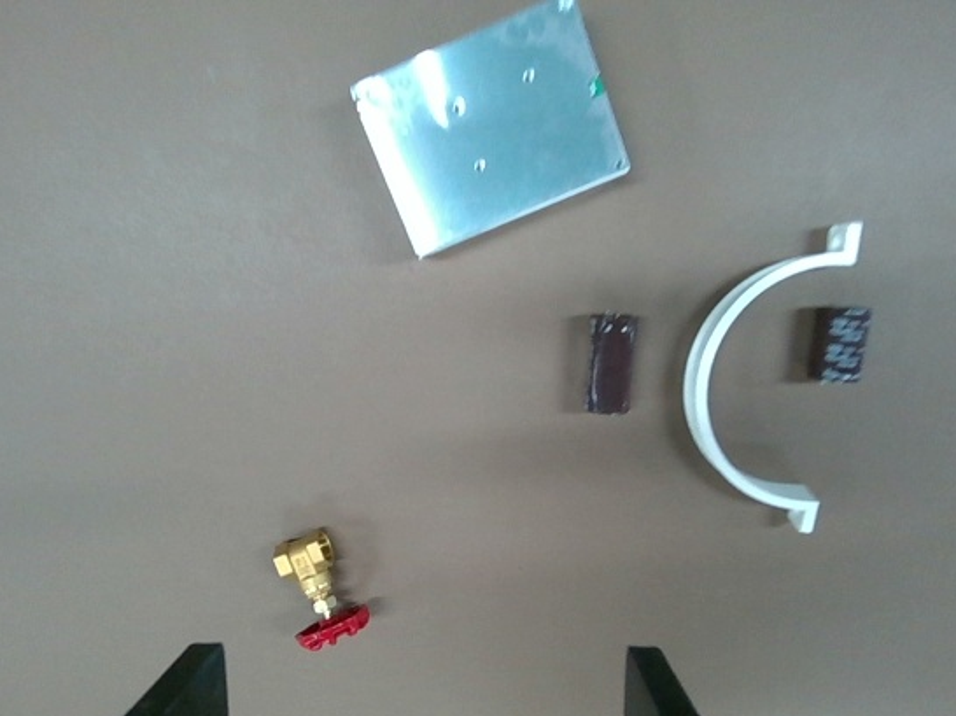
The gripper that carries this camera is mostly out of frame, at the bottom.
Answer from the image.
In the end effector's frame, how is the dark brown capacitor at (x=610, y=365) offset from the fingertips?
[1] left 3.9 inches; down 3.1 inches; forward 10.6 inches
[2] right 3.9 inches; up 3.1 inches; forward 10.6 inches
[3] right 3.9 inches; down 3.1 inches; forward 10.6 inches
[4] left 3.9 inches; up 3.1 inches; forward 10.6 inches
[2] right 3.9 inches; up 3.1 inches; forward 10.6 inches
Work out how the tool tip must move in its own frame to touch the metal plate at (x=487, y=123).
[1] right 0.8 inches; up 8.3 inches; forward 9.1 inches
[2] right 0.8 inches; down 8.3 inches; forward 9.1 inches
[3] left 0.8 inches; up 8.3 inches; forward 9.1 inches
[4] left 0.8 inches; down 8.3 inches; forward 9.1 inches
[1] right 0.8 inches; up 8.3 inches; forward 9.1 inches
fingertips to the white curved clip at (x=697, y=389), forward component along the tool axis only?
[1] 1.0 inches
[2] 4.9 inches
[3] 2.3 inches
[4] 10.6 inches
[4] 10.6 inches
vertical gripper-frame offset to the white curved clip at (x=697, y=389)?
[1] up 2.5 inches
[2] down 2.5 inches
[1] up 2.5 inches
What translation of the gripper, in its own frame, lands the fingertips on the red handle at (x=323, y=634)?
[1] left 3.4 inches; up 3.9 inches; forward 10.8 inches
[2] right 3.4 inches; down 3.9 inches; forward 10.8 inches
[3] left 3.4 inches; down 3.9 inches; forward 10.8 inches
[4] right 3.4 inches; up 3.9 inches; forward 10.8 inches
[3] left 3.4 inches; down 3.9 inches; forward 10.8 inches
